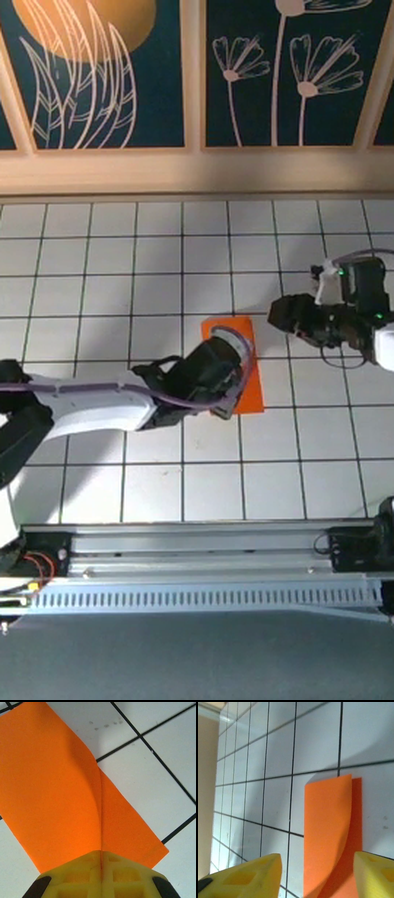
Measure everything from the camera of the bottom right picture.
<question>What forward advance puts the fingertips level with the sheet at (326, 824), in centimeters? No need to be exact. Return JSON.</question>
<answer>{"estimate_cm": 12}</answer>
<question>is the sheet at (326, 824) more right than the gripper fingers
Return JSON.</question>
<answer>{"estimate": true}</answer>
